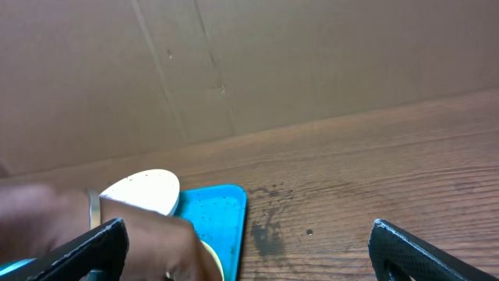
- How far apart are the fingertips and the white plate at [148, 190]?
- 42.4 cm from the fingertips.
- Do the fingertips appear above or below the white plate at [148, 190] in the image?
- In the image, the fingertips are below the white plate at [148, 190].
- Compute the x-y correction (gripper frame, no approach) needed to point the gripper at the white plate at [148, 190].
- You'd move 18.7 cm left and 21.2 cm down.
